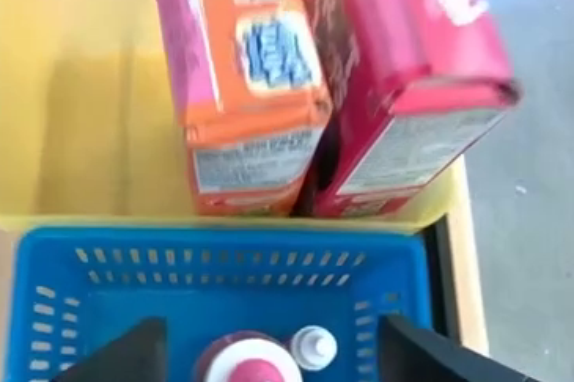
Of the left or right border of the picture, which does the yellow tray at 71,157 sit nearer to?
left
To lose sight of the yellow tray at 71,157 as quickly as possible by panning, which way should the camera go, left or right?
right
